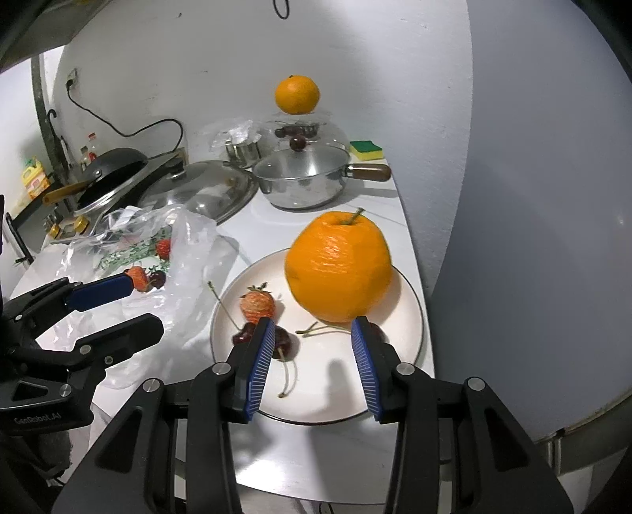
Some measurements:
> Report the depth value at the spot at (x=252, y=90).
53.6 centimeters.
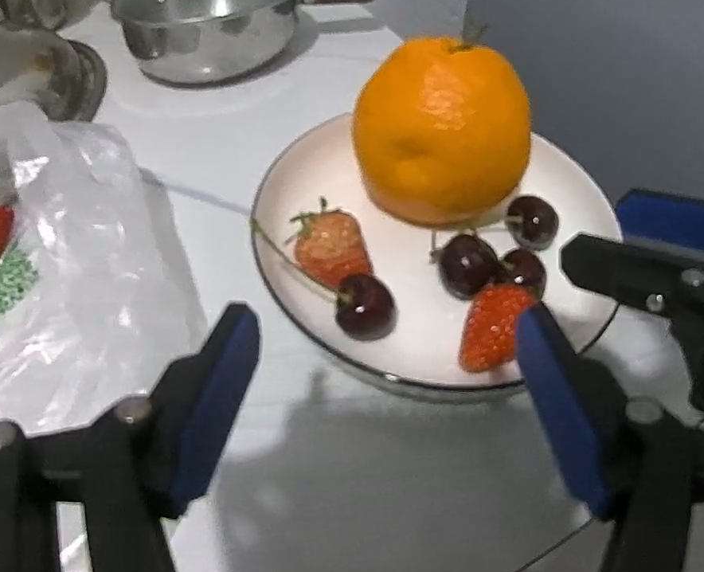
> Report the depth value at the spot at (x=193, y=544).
16.9 centimeters.
